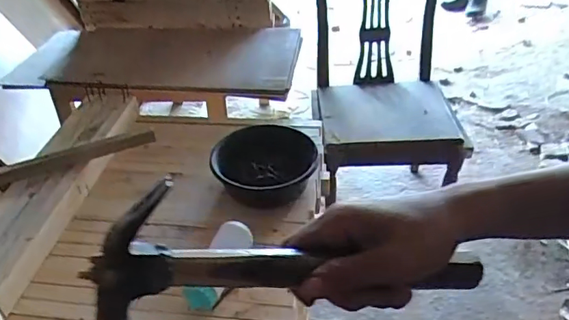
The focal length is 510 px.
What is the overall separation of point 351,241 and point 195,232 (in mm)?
827

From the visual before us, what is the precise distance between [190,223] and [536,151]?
6.480 ft

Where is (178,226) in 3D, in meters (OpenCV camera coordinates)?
(-0.236, 0.148, 1.124)

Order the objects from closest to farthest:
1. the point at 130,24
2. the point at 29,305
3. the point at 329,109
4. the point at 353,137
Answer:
the point at 29,305 → the point at 353,137 → the point at 329,109 → the point at 130,24

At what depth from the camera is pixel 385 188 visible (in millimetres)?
2363

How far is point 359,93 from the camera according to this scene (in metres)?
1.972

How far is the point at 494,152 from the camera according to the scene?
2.485 meters

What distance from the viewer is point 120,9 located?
209.6 centimetres

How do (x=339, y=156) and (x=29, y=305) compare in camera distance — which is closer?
(x=29, y=305)

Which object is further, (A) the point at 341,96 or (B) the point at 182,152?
(A) the point at 341,96

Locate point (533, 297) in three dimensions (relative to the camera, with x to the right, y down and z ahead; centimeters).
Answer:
(84.5, 46.7, 177.0)

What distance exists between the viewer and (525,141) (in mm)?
2545

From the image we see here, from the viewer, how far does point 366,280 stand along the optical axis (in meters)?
0.336

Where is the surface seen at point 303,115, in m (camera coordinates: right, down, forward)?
(0.111, -0.256, 2.930)

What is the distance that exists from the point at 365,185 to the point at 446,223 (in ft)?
6.580

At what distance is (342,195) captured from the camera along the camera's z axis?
2.279 meters

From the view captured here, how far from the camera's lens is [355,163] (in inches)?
70.65

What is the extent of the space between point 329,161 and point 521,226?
4.588ft

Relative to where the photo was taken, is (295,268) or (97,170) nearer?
(295,268)

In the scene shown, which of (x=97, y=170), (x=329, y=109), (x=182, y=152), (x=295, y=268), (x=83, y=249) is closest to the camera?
(x=295, y=268)

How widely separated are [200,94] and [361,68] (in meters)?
0.808

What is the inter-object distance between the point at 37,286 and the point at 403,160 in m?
1.263

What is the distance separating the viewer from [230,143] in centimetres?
119.9
